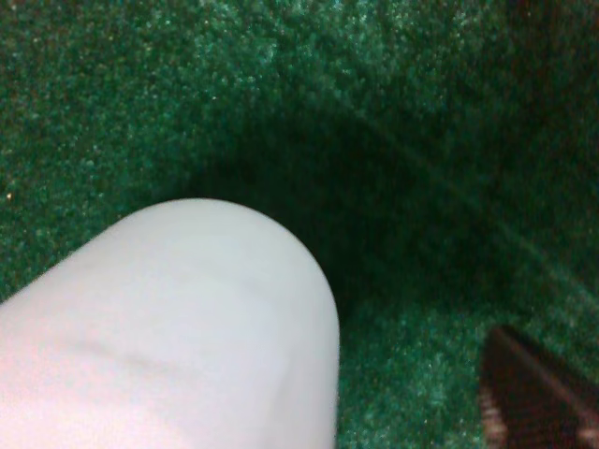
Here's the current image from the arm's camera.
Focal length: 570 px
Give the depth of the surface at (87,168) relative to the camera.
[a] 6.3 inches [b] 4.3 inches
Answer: [a] 6.3 inches
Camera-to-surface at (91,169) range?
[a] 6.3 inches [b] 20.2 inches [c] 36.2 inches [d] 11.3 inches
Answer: [a] 6.3 inches
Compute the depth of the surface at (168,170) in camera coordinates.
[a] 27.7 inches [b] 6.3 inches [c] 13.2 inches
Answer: [b] 6.3 inches
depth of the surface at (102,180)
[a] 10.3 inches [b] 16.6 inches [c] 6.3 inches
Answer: [c] 6.3 inches
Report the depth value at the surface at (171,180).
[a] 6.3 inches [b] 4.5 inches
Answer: [a] 6.3 inches
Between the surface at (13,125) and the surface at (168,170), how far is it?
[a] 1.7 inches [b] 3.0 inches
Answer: [a] 1.7 inches
